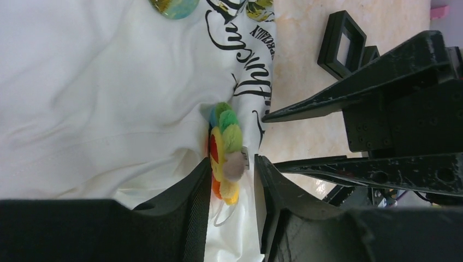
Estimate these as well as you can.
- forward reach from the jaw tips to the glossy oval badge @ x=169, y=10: 84 millimetres.
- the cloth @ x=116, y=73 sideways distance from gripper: Left: 74 millimetres.
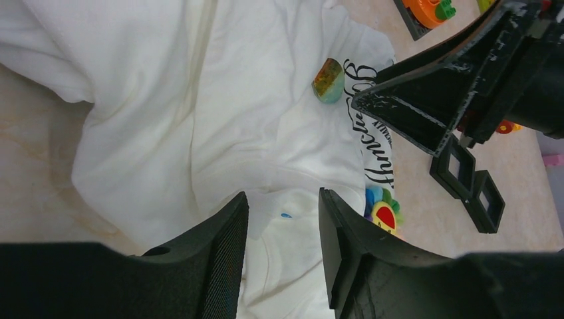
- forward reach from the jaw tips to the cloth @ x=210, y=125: 66 millimetres.
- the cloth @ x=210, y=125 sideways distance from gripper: Left: 53 millimetres.
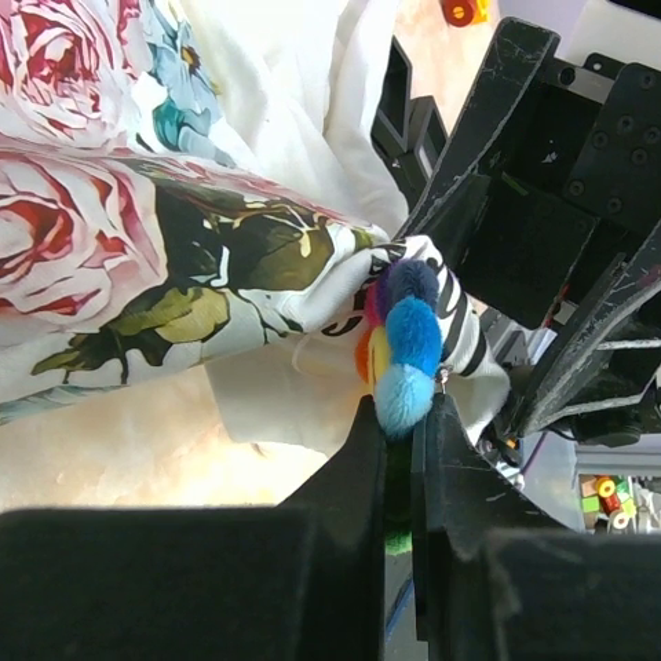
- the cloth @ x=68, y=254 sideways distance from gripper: Left: 58 millimetres.
